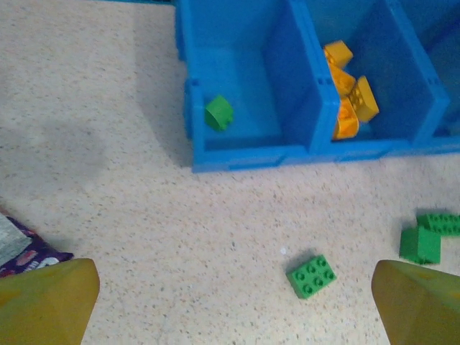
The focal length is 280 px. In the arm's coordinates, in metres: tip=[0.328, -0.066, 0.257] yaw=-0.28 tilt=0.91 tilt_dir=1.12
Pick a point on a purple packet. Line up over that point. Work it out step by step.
Purple packet: at (25, 248)
Spot straight below the gripper: (189, 290)
Error right in the image ≈ -0.170 m
Error up in the image ≈ 0.037 m
Image right, in the arm's axes = (cos(yaw), sin(yaw)) = (cos(-0.28), sin(-0.28)) = (0.961, -0.276)
Image up, in the arm's axes = (-sin(yaw), cos(yaw)) = (0.276, 0.961)
Move = error right × image right + error up × image up = -0.170 × (0.961, -0.276) + 0.037 × (0.276, 0.961) = (-0.153, 0.082) m
Target = tip + move = (0.328, -0.066) + (-0.153, 0.082) = (0.175, 0.016) m
Distance to move = √((-0.153)² + 0.082²) = 0.174 m
Already lined up (within 0.02 m)? 0.174 ≥ 0.02, so no
